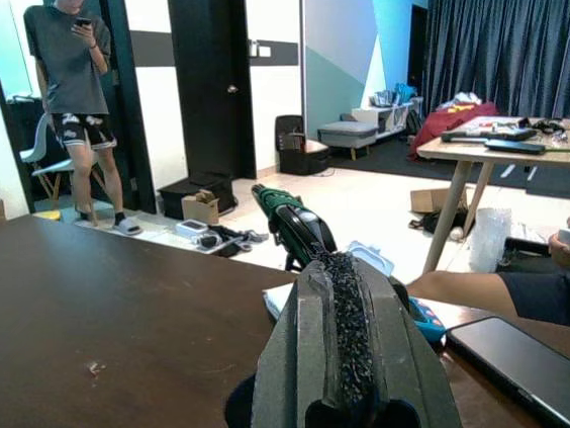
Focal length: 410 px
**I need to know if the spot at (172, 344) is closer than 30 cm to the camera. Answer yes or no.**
No

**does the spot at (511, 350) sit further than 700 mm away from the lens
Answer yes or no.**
No

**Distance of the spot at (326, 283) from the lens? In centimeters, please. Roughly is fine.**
It's about 9 cm away.

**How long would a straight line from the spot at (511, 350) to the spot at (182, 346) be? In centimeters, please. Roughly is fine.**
Close to 30 cm.

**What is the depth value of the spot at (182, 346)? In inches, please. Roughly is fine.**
Its depth is about 16 in.

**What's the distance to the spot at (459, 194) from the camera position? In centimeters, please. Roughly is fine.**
That's 119 cm.

